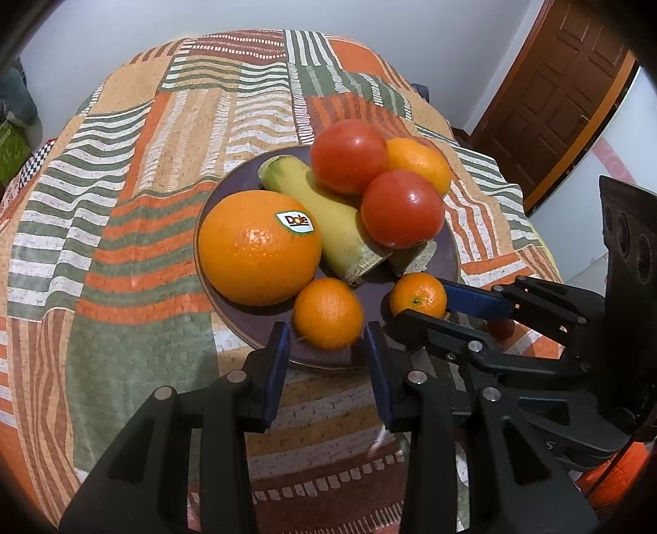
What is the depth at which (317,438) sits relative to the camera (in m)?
0.108

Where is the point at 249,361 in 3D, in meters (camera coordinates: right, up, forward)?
(-0.031, -0.037, 0.089)

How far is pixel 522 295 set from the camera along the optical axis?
11.9cm

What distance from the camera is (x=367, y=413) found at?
0.388 ft

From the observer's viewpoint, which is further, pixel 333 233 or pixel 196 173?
pixel 196 173

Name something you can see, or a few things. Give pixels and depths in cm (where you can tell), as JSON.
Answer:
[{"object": "striped patchwork cloth", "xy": [136, 230], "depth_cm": 15.4}, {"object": "dark round plate", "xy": [450, 263], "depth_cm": 17.8}, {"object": "wooden door", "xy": [550, 95]}]

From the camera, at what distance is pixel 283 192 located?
6.51 inches

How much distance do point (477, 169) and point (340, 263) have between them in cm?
30.1

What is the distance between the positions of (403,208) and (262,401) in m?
0.104

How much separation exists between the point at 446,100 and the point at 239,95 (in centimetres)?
182.2

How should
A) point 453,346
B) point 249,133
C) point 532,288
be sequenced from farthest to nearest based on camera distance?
point 249,133, point 532,288, point 453,346

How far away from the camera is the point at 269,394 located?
7.2 cm

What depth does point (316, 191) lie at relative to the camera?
0.157 metres

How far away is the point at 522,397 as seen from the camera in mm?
68

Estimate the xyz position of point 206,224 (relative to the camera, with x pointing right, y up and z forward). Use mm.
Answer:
(-62, 20, 115)

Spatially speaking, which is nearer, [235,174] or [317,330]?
[317,330]

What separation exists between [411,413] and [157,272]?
0.168 metres

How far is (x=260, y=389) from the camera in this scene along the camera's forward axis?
0.240ft
